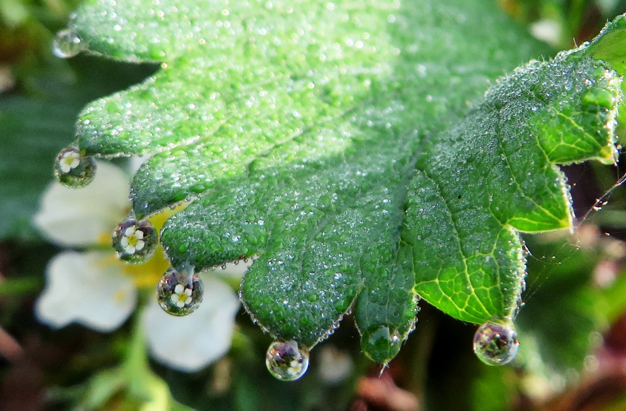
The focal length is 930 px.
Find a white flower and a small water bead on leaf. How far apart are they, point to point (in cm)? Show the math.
White flower: at (120, 282), depth ≈ 6.3 cm
Small water bead on leaf: at (179, 291), depth ≈ 4.5 cm
Difference across the image ≈ 0.7 cm
Depth difference = 6.3 − 4.5 = 1.8 cm
Total distance = √(difference across the image² + depth difference²) = √(0.7² + 1.8²) = 1.9 cm
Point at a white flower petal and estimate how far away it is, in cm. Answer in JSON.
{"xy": [86, 291], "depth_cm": 6.2}
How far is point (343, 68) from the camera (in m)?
0.054
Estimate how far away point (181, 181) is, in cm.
4.7
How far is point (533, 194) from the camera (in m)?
0.044
